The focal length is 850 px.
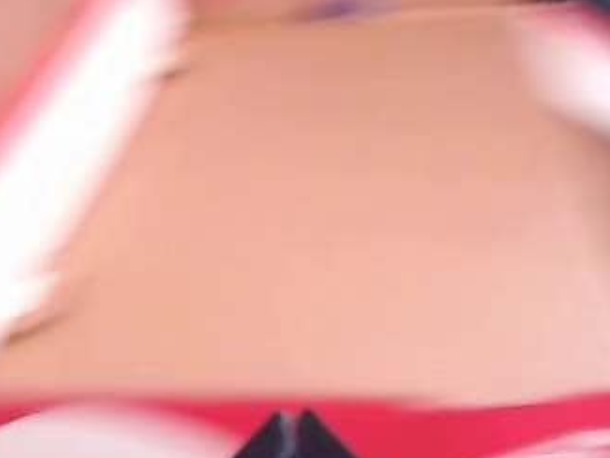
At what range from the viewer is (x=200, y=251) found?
29.9cm

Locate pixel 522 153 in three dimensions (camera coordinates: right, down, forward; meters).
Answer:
(0.084, -0.029, 0.333)

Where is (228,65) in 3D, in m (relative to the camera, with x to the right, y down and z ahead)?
(-0.038, -0.082, 0.428)

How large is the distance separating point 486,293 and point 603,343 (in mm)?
38

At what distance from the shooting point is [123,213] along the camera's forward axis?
0.323 meters

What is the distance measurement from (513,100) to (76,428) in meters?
0.247

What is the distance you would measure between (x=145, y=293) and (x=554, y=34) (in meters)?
0.256

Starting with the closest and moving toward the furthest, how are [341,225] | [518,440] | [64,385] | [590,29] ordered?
1. [518,440]
2. [64,385]
3. [341,225]
4. [590,29]

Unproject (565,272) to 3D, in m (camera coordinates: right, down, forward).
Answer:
(0.082, 0.014, 0.270)

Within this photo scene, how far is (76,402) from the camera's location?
7.73 inches

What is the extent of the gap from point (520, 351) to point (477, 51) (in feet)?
0.690

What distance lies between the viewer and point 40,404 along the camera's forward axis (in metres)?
0.195

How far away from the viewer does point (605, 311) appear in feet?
0.835

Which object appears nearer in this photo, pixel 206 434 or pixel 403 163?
pixel 206 434

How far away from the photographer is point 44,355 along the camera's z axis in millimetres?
263

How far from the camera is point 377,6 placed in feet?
1.561

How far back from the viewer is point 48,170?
297mm

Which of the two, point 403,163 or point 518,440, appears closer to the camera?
point 518,440

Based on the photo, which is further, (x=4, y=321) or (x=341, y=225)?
(x=341, y=225)

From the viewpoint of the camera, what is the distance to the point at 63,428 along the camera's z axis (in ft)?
0.645

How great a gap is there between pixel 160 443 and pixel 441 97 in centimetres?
23.1

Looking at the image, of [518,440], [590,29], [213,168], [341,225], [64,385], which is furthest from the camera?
[590,29]

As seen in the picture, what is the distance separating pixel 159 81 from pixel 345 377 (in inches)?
8.73
